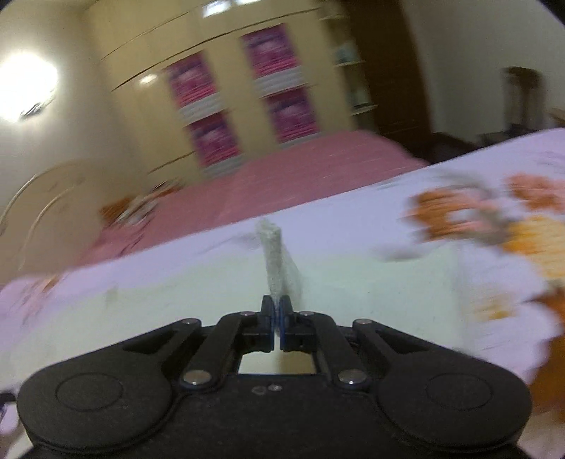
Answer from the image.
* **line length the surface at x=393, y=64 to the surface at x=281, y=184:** 8.0 ft.
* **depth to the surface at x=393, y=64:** 7.6 ft.
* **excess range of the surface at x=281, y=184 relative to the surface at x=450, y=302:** 3.5 ft.
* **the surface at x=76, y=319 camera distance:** 1.0 ft.
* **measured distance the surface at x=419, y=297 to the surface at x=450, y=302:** 0.1 ft.
